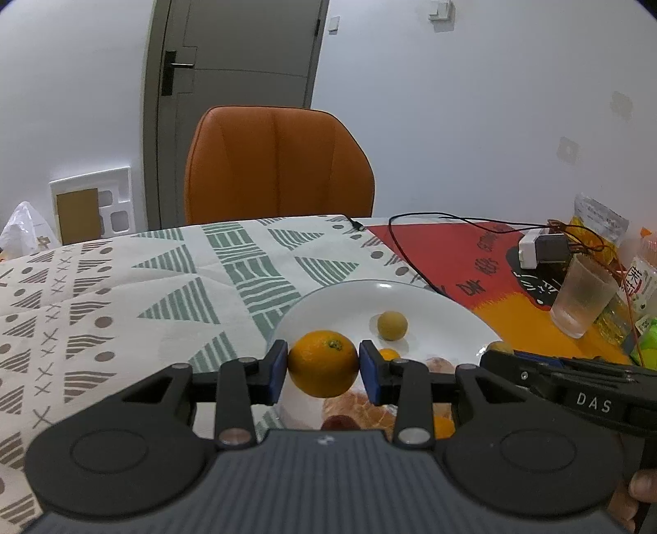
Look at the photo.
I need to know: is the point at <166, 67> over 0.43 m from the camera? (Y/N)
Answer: Y.
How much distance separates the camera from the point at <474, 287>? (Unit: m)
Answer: 0.406 m.
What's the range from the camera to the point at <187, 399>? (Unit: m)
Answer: 0.081 m.
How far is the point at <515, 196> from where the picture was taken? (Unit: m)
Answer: 0.703 m.
